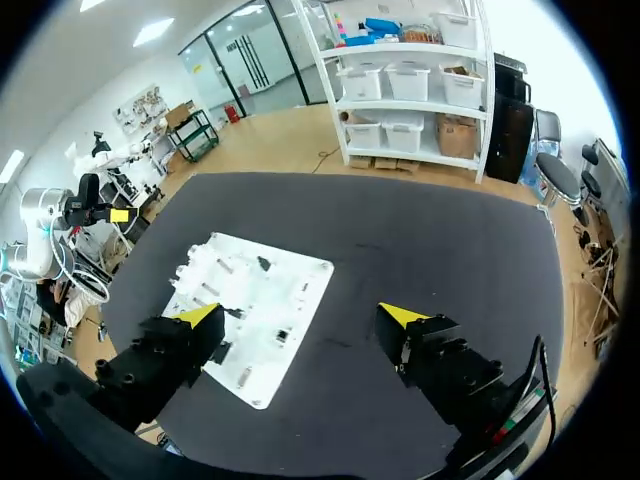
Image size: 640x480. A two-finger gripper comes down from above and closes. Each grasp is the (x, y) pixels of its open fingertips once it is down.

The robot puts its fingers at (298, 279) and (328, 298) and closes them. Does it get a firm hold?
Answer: Yes

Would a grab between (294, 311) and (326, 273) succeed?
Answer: Yes

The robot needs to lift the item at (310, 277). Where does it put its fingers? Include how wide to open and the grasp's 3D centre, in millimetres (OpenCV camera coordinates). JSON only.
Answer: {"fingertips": [[296, 287], [322, 302]], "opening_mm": 49, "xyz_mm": [1, 90, 303]}

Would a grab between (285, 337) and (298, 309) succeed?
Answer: No

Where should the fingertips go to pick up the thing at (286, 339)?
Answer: [[281, 351], [295, 323]]

